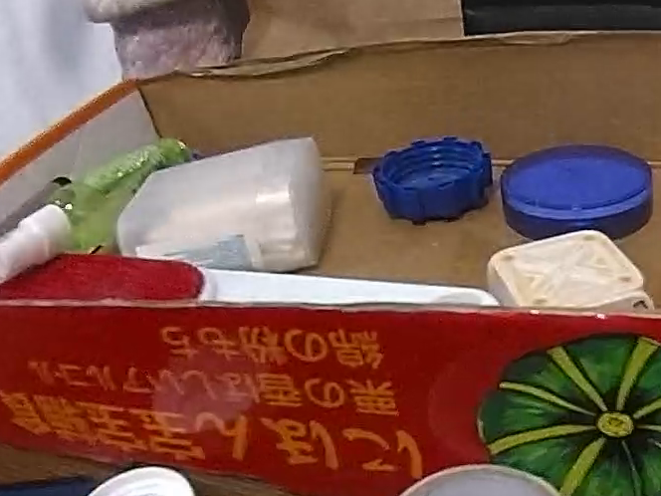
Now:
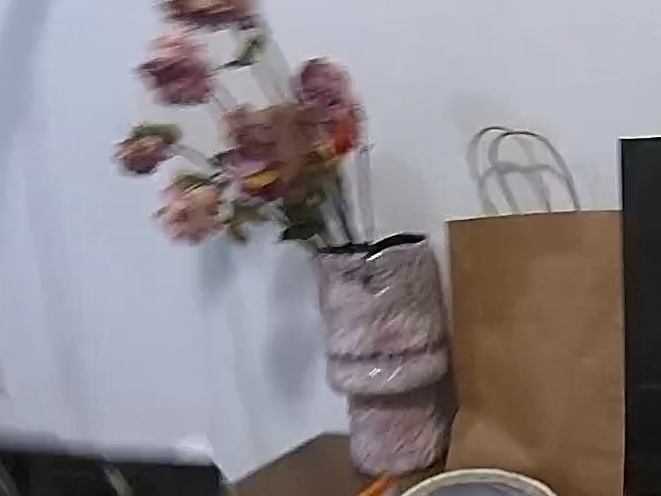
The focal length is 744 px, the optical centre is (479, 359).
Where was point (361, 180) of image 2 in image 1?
out of view
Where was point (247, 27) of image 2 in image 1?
out of view
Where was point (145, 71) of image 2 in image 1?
out of view
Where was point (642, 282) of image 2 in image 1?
out of view
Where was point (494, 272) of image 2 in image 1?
out of view
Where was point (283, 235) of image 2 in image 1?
out of view
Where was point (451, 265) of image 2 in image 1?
out of view
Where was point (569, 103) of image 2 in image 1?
out of view
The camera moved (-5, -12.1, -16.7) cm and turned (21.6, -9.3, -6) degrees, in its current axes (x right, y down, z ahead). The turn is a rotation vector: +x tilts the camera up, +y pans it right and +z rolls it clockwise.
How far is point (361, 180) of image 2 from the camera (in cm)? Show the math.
Same point in image 1: out of view, so can't triangulate
Estimated depth ≈ 82.5 cm
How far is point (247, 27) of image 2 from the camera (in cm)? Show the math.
Same point in image 1: out of view, so can't triangulate
Estimated depth ≈ 52.0 cm
